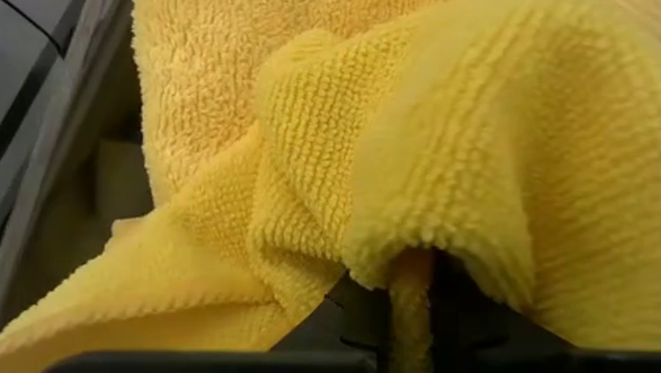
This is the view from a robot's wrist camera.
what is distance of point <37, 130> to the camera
8.2 inches
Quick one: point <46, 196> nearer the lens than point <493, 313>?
No
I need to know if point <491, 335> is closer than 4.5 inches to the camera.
Yes
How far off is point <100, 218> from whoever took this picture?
8.1 inches
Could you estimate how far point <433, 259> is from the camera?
3.2 inches
